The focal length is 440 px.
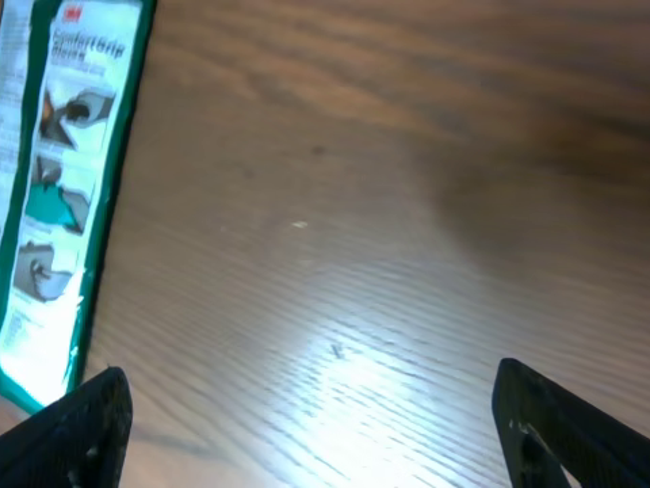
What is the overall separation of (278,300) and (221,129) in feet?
0.30

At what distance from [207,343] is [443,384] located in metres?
0.12

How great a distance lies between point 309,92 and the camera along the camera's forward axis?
0.670 feet

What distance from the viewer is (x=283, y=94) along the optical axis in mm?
209

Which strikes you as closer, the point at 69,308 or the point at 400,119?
the point at 400,119

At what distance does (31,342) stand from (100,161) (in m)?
0.12

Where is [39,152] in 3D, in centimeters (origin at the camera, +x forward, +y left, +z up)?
(25.4, 17.1, 5.5)

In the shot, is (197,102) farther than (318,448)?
Yes

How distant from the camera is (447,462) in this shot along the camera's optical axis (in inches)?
7.21

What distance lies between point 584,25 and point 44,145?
0.912 ft

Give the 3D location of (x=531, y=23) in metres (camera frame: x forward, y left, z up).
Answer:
(0.169, -0.078, 0.083)

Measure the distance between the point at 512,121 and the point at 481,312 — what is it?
0.07m

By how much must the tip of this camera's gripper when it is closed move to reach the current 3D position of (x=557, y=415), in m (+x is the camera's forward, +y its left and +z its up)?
(-0.021, -0.043, 0.006)

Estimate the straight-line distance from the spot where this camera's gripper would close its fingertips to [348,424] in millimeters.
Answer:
116

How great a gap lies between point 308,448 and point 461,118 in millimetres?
162

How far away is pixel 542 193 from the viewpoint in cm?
16.8

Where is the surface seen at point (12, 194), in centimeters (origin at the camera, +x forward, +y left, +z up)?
(27.3, 20.2, 3.2)

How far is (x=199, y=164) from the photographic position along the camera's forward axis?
0.751 feet

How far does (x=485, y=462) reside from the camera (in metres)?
0.18

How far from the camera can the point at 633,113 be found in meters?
0.16

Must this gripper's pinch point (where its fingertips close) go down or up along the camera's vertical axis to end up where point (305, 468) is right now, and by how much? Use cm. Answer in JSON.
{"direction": "down", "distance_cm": 7.2}

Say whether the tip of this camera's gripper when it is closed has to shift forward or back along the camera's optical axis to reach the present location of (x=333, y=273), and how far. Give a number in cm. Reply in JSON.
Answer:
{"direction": "forward", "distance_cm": 10.6}

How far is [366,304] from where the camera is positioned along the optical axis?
19.5 cm

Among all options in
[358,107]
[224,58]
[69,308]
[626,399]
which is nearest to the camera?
[626,399]

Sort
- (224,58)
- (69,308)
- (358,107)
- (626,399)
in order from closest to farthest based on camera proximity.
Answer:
(626,399) < (358,107) < (224,58) < (69,308)

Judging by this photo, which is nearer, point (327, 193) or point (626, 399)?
point (626, 399)

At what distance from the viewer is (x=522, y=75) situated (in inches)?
6.70
